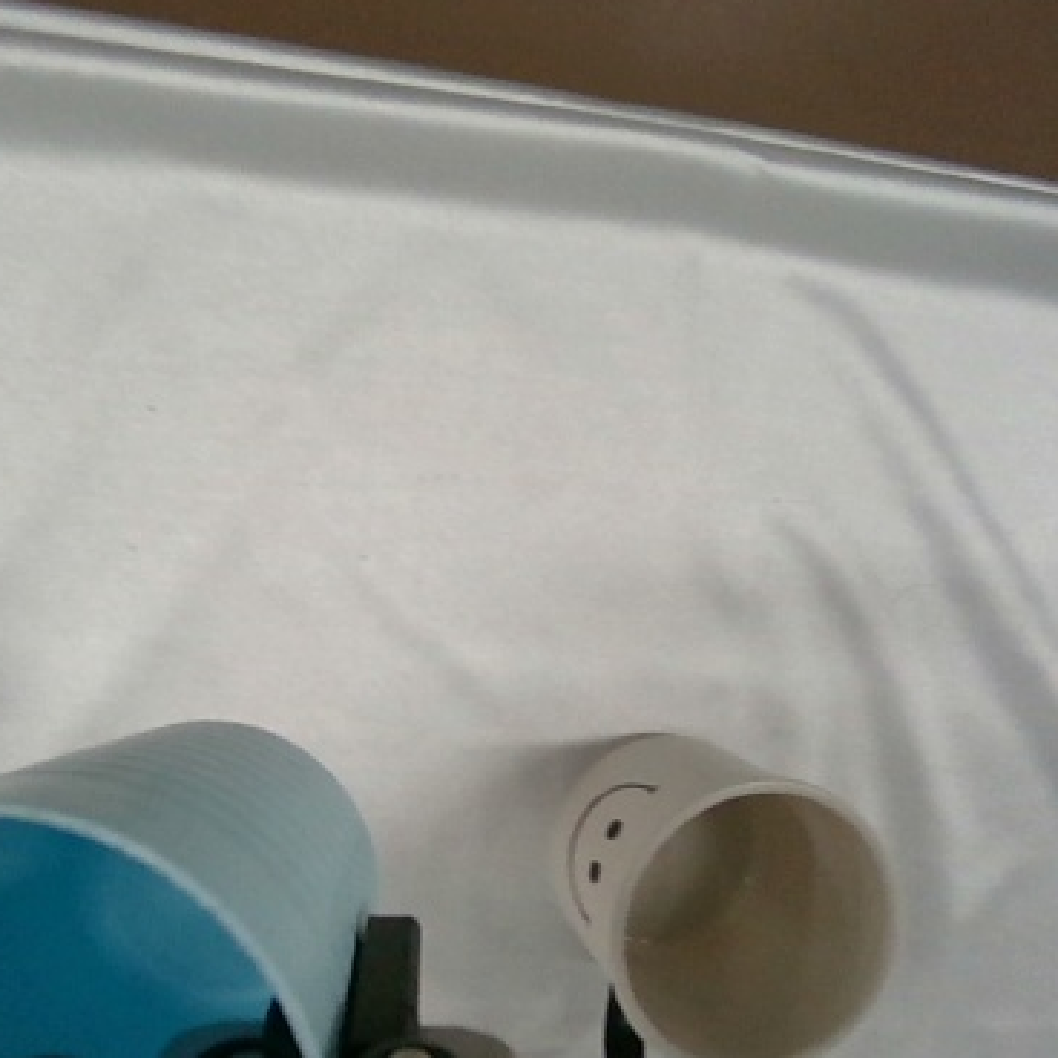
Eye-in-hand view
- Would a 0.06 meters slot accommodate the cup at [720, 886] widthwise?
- no
